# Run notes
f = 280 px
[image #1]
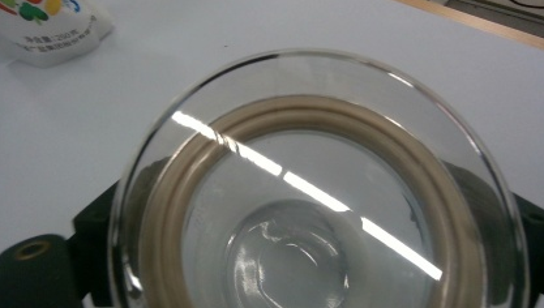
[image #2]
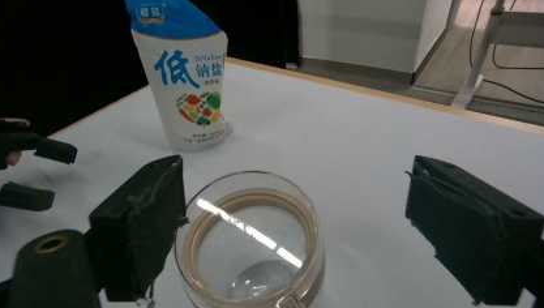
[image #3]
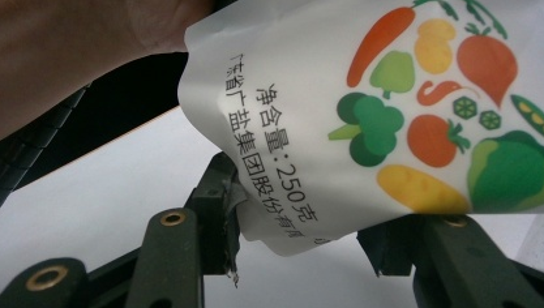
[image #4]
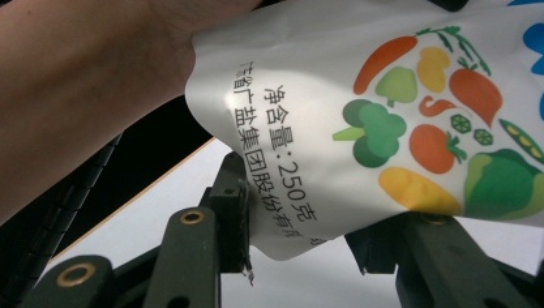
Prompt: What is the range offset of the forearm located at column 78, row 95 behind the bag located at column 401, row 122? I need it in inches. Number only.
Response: 2.1

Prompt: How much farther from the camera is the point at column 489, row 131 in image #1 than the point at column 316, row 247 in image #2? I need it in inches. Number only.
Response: 1.6

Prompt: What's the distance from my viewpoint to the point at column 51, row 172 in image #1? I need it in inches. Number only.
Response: 7.1

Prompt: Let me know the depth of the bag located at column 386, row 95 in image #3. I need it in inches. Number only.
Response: 2.5

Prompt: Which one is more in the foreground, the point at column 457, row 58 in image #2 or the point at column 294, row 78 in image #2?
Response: point at column 294, row 78 in image #2

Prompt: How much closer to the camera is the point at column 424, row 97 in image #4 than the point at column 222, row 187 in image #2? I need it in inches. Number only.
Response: 4.3

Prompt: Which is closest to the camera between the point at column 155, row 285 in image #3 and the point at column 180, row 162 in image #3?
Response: point at column 155, row 285 in image #3

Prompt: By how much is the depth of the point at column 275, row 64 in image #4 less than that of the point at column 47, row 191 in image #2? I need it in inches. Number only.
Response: 8.5

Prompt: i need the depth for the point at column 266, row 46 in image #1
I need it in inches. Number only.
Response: 9.2

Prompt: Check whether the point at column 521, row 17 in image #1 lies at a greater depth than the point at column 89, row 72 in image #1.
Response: Yes.

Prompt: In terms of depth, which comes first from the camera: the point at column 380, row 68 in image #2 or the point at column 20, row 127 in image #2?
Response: point at column 20, row 127 in image #2

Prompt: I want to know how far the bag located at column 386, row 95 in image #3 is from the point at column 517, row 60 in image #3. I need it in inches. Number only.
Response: 1.1

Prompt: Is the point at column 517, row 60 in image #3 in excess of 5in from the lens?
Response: No.

